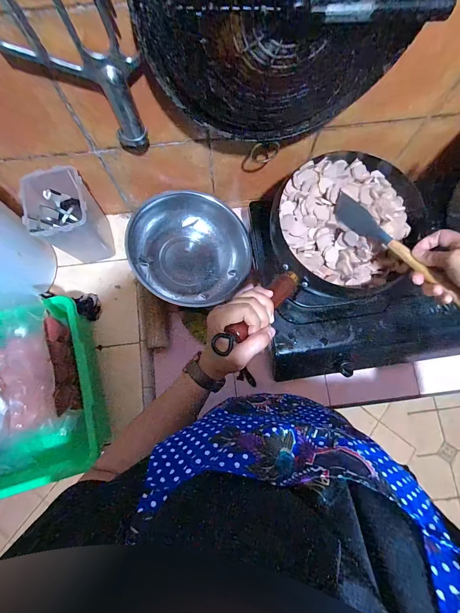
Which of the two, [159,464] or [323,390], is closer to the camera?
[159,464]

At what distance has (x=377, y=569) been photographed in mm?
170

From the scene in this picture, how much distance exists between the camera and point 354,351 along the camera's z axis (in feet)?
1.865

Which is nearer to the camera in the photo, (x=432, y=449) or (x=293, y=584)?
(x=293, y=584)

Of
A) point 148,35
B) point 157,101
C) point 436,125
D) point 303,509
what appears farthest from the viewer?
point 436,125

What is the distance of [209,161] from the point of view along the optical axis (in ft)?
1.890

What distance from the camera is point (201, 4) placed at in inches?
11.43

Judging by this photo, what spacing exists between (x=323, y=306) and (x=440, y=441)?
1487 mm

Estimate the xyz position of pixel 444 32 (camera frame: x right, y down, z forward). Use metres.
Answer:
(0.286, -0.366, 0.384)

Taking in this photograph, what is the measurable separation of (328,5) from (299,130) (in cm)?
17.5

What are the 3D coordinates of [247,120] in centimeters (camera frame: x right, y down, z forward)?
(2.6, -27.9, 43.1)

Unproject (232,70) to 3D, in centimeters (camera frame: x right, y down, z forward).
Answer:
(0.3, -29.0, 35.2)

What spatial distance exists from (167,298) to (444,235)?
1.624 feet

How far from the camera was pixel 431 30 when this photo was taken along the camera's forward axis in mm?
383

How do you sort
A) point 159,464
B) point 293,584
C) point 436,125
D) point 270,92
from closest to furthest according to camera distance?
point 293,584 → point 159,464 → point 270,92 → point 436,125

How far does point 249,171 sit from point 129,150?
23.8cm

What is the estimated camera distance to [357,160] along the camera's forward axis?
51.4 cm

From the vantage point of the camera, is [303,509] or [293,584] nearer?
[293,584]

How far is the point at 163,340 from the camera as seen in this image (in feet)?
2.200

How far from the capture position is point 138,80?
0.393 m

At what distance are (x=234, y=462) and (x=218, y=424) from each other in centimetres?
6.3

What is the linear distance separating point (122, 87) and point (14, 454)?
0.646m

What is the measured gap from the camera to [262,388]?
65.0 centimetres
